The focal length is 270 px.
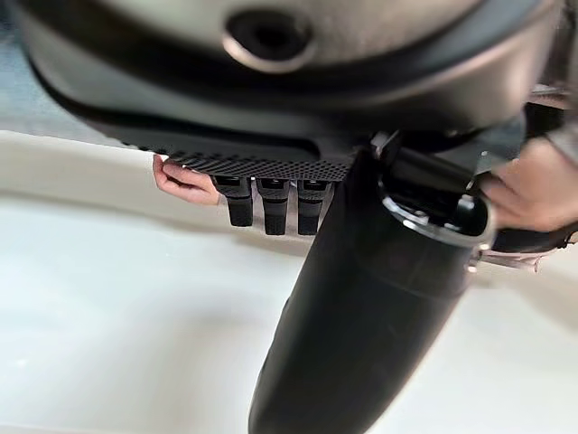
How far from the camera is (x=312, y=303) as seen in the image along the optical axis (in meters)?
0.074

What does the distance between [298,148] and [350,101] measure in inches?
0.68

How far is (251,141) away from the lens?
6.1 cm

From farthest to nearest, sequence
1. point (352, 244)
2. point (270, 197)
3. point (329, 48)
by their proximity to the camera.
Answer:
point (270, 197), point (352, 244), point (329, 48)

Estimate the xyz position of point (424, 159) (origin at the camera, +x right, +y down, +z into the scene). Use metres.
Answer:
(0.029, -0.016, 0.065)

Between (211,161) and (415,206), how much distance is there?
5.7 centimetres

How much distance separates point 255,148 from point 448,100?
0.040 metres

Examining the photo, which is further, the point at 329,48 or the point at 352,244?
the point at 352,244

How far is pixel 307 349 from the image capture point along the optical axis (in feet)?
0.252

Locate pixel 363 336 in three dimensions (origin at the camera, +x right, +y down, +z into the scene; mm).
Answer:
(15, 27, 68)

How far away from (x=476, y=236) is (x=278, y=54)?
0.056 meters

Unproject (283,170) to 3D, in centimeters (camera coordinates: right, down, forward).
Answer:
(-0.6, -1.8, 8.6)

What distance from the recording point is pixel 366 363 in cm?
7.0

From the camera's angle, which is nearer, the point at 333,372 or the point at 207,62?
the point at 207,62

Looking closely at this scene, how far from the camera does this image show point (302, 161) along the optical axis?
0.071 metres

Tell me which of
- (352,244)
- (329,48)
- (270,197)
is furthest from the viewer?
(270,197)

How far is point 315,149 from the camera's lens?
64mm

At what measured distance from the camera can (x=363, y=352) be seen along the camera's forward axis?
0.228 feet

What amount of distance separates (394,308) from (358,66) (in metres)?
0.051

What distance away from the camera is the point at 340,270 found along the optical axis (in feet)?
0.224

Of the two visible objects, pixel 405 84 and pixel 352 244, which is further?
pixel 352 244

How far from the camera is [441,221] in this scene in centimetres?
6.7

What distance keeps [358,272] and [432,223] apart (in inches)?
0.82
